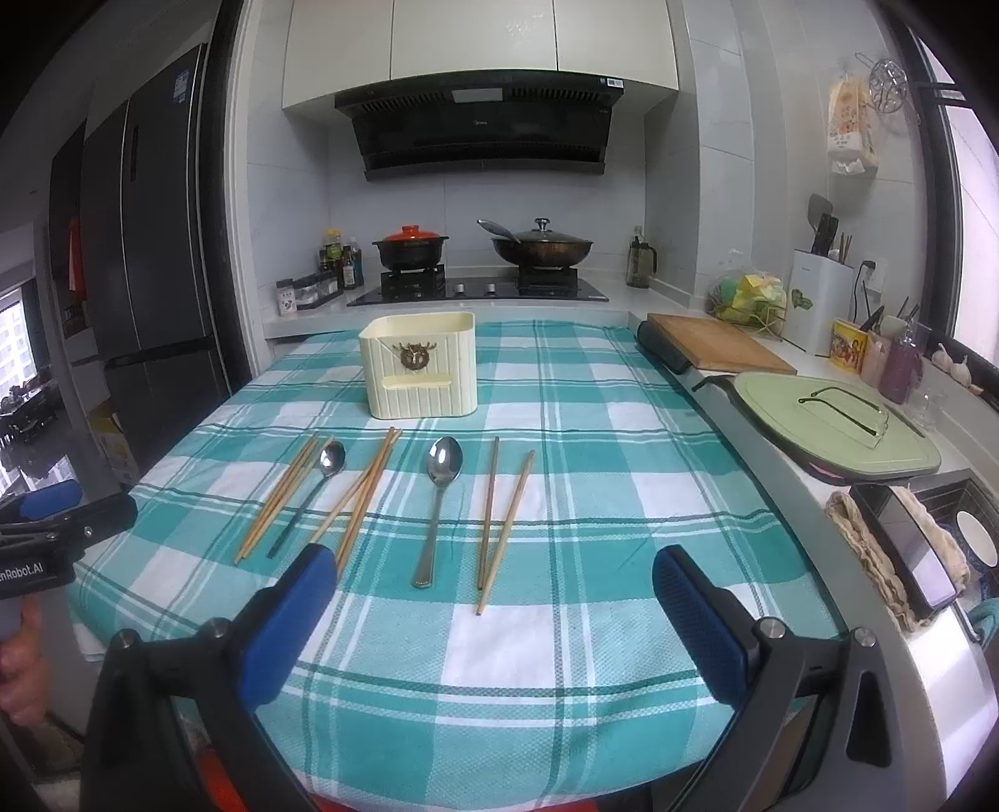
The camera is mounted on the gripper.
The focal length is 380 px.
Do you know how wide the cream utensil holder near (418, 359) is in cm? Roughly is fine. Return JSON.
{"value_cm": 15}
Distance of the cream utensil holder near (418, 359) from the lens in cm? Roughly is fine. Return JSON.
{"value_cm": 50}
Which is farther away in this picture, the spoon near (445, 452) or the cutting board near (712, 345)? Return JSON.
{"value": "cutting board"}
